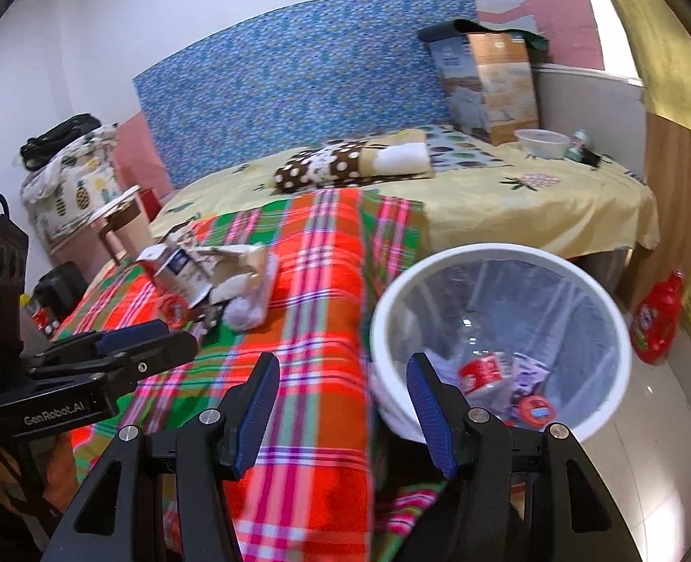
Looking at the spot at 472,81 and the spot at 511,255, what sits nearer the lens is the spot at 511,255.
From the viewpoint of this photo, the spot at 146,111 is 46.4 inches away.
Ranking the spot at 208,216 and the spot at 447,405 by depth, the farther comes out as the spot at 208,216.
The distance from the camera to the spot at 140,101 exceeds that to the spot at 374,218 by 22.5 inches.
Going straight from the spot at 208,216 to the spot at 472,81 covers 45.2 inches.
